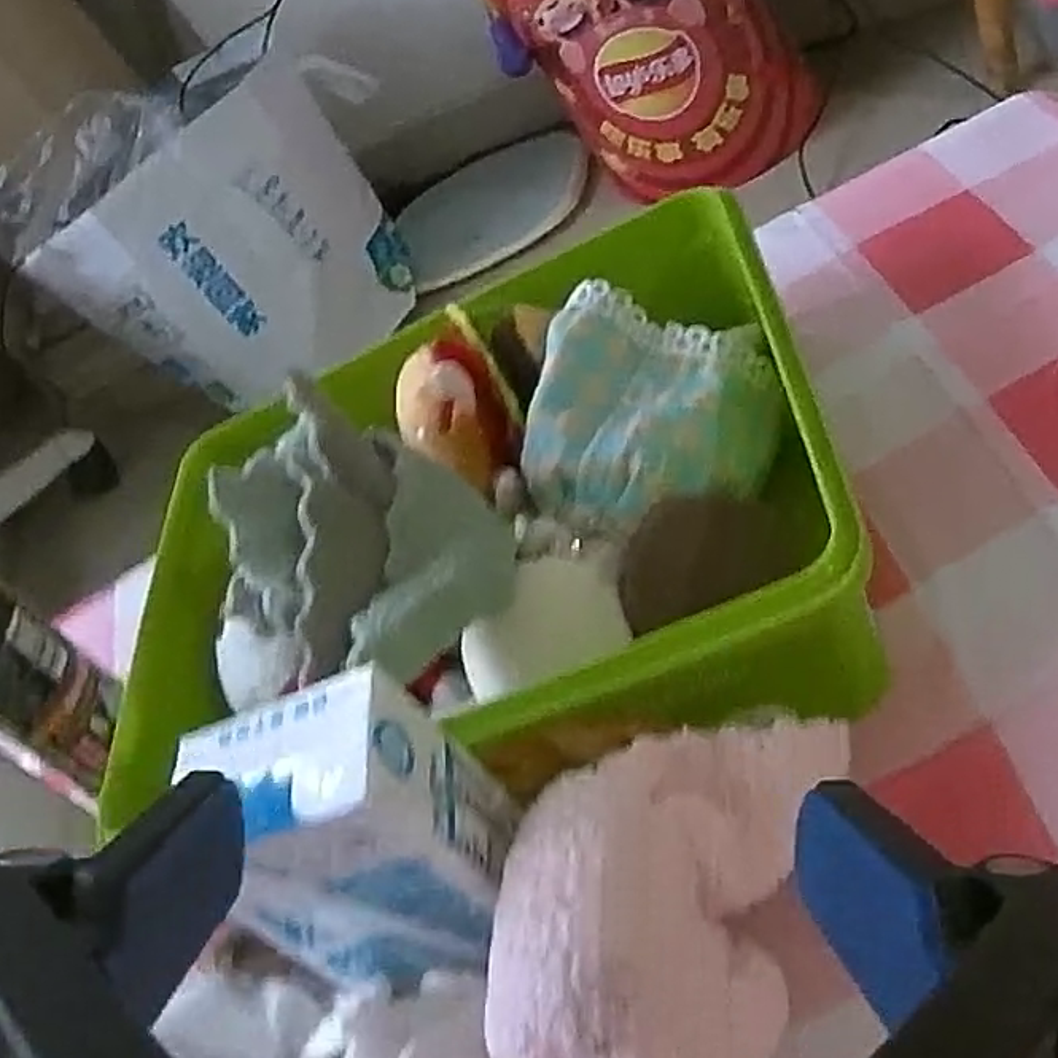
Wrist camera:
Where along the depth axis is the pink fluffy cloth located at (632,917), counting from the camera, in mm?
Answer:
I'd estimate 248 mm.
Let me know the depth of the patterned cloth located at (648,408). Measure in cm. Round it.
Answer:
Close to 37 cm.
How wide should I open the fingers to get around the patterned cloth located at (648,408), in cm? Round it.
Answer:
8 cm, roughly.
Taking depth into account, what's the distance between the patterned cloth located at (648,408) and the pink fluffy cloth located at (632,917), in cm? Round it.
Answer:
Best guess: 17 cm.
